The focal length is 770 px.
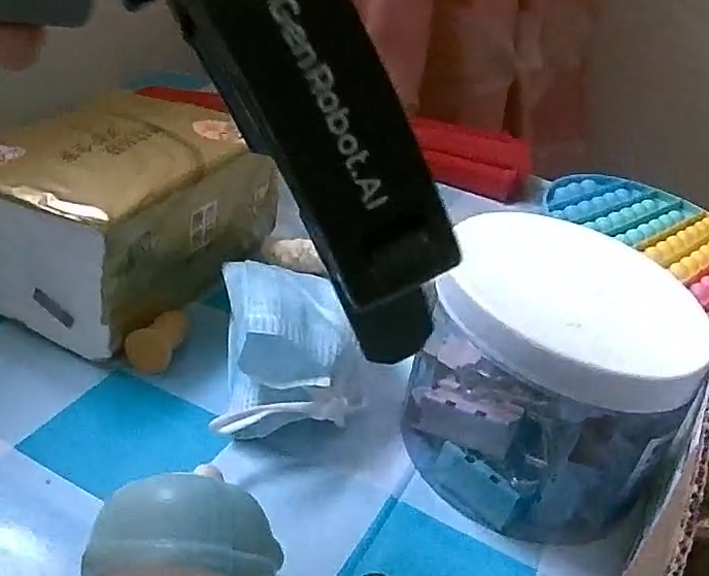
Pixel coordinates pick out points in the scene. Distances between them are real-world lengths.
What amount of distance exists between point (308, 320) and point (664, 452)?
0.123 m

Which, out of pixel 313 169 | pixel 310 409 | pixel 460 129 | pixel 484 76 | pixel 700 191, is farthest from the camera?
pixel 700 191

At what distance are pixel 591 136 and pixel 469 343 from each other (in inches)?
38.48

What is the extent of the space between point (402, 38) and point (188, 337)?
1.270 ft

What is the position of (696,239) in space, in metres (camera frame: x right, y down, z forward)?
(0.226, -0.038, 0.469)

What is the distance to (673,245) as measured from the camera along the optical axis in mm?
455

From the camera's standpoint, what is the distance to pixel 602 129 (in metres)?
1.101

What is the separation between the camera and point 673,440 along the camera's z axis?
229mm

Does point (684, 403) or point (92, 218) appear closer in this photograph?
point (684, 403)

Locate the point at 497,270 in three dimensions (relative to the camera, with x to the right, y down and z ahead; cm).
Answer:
(4.4, -0.6, 23.6)

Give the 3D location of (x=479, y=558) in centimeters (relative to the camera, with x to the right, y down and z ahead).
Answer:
(4.1, 8.0, 22.2)

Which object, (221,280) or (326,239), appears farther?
(221,280)

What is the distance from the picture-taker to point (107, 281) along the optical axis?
0.808 ft

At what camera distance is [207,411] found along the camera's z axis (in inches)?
10.01

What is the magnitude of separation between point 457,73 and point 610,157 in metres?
0.530

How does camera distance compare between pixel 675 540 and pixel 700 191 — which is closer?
pixel 675 540

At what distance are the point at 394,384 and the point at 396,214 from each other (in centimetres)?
18.6

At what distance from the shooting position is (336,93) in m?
0.103

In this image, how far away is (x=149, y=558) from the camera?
0.455ft

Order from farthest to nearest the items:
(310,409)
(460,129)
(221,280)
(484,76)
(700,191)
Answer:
(700,191)
(484,76)
(460,129)
(221,280)
(310,409)

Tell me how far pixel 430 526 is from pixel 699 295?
25.6 centimetres

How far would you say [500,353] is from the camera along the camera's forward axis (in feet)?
0.698

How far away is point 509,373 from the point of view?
0.213m
